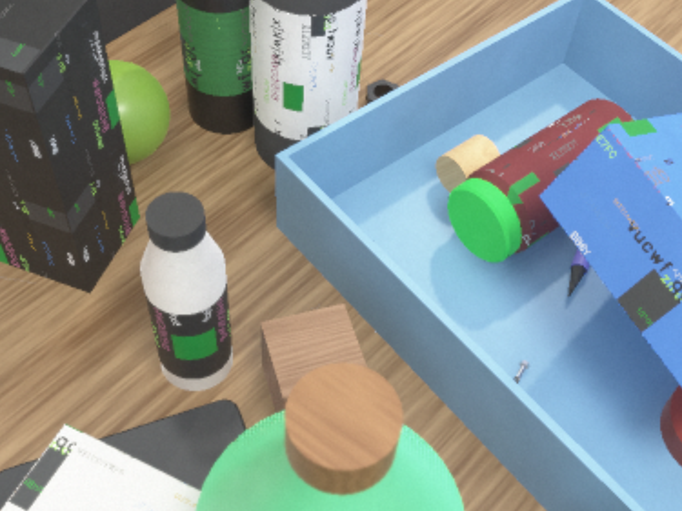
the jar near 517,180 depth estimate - 611 mm
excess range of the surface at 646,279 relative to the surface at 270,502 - 245 mm
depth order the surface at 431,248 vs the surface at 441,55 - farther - the surface at 441,55
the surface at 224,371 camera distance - 583 mm
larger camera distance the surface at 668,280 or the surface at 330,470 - the surface at 668,280
